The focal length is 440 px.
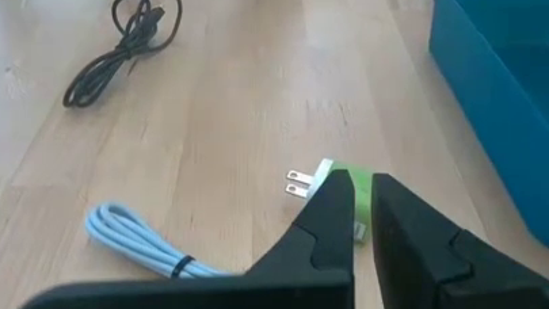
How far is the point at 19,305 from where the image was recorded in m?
0.230

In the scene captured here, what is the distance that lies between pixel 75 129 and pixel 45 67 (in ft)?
0.271

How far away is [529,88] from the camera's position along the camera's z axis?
362mm

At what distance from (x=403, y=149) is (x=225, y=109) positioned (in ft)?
0.438

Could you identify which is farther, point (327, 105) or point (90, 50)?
point (90, 50)

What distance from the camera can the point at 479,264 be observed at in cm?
6.1

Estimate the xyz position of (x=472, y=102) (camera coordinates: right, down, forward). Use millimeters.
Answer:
(151, -39, 317)

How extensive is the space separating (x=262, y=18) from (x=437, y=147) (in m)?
0.219

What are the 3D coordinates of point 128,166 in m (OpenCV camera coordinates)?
(-0.090, 0.006, 0.293)

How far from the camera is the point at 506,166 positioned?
27.7 centimetres

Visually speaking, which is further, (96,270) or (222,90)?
(222,90)

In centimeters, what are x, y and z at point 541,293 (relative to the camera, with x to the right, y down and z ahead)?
(2.3, 1.2, 3.5)

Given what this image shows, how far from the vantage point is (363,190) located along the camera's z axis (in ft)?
0.295

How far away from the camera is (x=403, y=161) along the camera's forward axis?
298 millimetres

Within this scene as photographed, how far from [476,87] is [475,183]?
2.89 inches

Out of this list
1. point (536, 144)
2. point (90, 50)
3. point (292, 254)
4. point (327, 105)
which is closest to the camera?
point (292, 254)

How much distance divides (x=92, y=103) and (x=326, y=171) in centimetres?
18.4

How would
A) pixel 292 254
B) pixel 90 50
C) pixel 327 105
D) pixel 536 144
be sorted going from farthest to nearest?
pixel 90 50
pixel 327 105
pixel 536 144
pixel 292 254

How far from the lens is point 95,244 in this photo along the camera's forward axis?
253mm

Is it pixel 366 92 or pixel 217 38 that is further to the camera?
pixel 217 38

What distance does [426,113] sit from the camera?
0.335m

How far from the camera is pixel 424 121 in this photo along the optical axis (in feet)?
1.077

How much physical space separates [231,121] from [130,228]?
0.112 m
